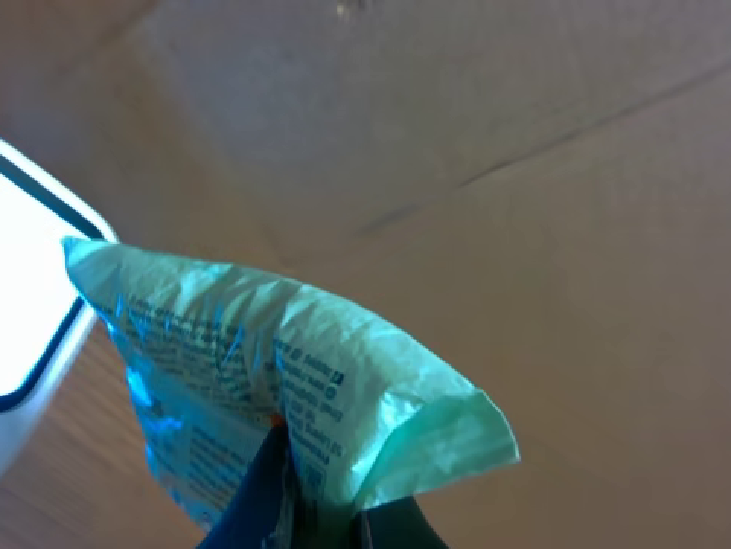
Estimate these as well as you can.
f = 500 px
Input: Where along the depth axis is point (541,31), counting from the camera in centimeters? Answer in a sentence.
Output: In camera coordinates, point (541,31) has a depth of 21.4cm.
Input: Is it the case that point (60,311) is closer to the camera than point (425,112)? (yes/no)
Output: Yes
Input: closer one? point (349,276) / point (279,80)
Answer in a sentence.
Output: Of point (349,276) and point (279,80), the camera is closer to point (279,80).
